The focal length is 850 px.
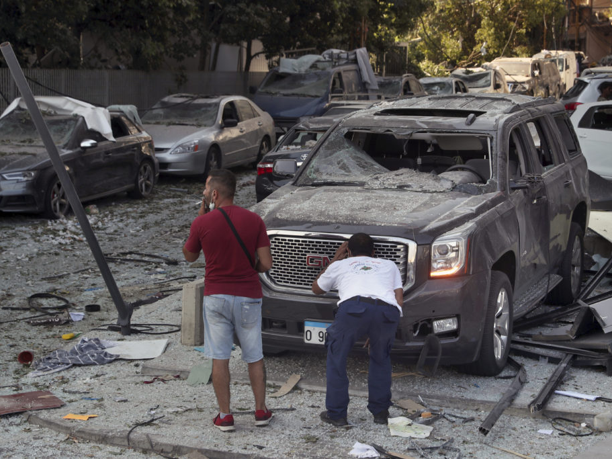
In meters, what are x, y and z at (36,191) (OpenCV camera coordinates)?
(-3.76, -0.53, 11.90)

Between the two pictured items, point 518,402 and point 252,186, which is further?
point 252,186

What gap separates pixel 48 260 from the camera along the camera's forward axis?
10.2 metres

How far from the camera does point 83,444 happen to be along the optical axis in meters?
5.06

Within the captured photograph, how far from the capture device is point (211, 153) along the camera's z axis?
16.5 metres

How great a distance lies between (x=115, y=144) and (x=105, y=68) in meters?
10.5

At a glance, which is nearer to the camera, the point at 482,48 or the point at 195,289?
the point at 195,289

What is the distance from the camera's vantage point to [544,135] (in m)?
7.93

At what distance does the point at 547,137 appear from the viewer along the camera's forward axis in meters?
7.93

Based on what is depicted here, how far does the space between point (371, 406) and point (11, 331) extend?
365 centimetres

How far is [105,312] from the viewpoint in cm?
806

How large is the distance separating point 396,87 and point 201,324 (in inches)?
653

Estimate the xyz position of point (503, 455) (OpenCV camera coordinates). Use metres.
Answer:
(1.12, 1.28, 4.79)

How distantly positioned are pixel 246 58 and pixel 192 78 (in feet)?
11.2

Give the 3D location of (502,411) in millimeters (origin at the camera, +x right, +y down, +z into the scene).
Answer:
(1233, 1141, 5306)

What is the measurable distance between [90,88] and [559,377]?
1884cm

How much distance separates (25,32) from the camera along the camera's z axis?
17729 millimetres

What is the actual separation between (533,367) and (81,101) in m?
10.0

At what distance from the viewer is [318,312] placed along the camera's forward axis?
5.61 metres

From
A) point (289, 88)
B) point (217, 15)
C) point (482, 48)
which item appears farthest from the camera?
point (482, 48)

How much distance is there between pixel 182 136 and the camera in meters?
16.4

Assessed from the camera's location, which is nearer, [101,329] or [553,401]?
[553,401]

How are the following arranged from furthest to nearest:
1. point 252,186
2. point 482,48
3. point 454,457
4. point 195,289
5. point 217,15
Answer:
point 482,48
point 217,15
point 252,186
point 195,289
point 454,457
